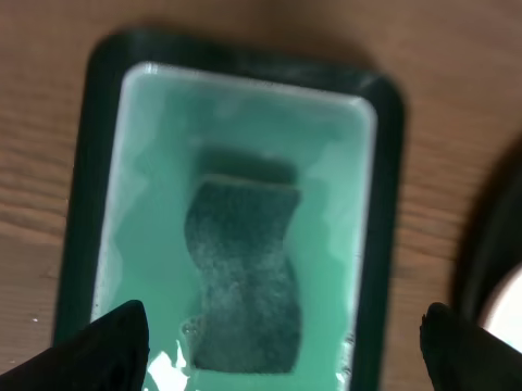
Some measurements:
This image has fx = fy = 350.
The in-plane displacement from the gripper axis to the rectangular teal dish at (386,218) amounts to 7 cm to the right and 5 cm down.
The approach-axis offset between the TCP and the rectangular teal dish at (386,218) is 15 cm.
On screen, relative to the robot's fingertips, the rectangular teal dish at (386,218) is higher.
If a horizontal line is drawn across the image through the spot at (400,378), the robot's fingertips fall above it.
